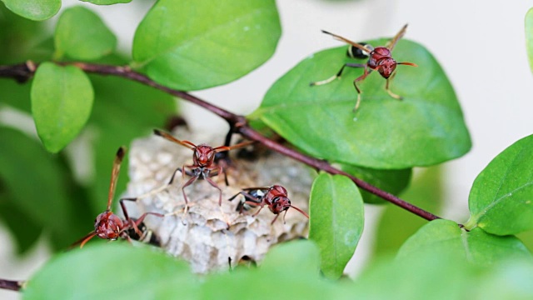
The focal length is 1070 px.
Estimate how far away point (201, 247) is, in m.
0.16
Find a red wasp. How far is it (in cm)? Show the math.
Position in the image: (373, 62)
Edge pixels: (311, 82), (415, 64)
Size in pixels = sqrt((415 - 311)^2 + (82 - 64)^2) = 106 px
True size: about 1.6 cm
Depth = focal length * true size / size in pixels = 1070 * 1.6 / 106 = 16.2 cm
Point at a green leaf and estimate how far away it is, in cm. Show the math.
Position in the image: (376, 113)
Edge pixels: (261, 103), (464, 122)
Size in pixels = sqrt((464 - 261)^2 + (122 - 103)^2) = 204 px
True size: about 3.2 cm
Depth = focal length * true size / size in pixels = 1070 * 3.2 / 204 = 16.8 cm
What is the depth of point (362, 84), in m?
0.17
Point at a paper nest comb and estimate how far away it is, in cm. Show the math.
Position in the image: (204, 206)
Edge pixels: (129, 184), (306, 222)
Size in pixels = sqrt((306 - 129)^2 + (222 - 184)^2) = 181 px
True size: about 2.8 cm
Depth = focal length * true size / size in pixels = 1070 * 2.8 / 181 = 16.6 cm
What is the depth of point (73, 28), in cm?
17.1
